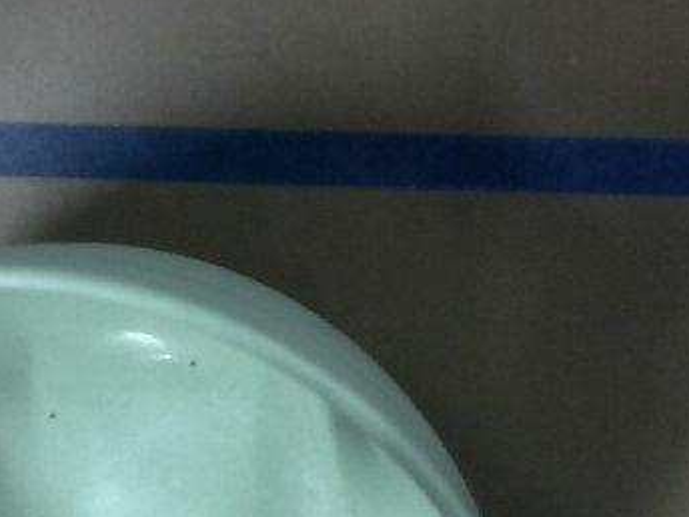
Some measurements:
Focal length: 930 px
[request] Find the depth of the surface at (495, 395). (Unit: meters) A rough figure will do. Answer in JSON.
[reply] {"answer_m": 0.17}
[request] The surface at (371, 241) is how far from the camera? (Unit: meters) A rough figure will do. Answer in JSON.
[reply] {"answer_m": 0.17}
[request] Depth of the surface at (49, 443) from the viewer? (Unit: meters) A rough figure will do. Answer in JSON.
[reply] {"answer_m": 0.19}
